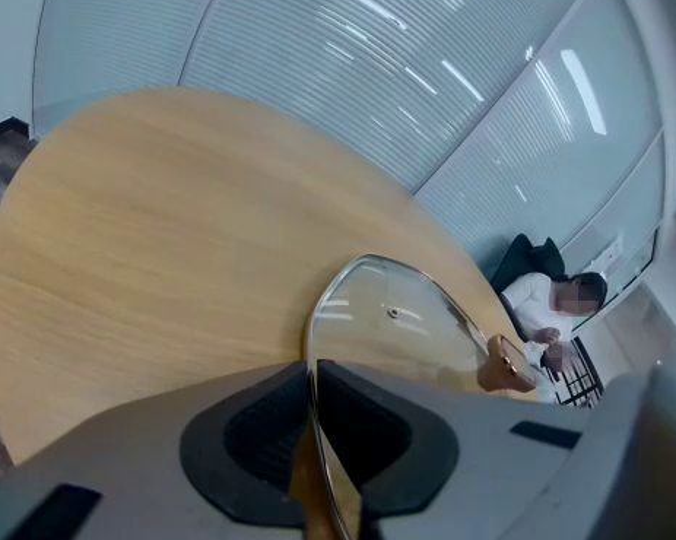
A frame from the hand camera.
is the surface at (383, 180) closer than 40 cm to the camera no
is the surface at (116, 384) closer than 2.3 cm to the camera no
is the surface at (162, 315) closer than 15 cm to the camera yes
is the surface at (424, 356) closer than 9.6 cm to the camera no
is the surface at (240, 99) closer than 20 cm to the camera no
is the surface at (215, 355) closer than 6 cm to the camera no
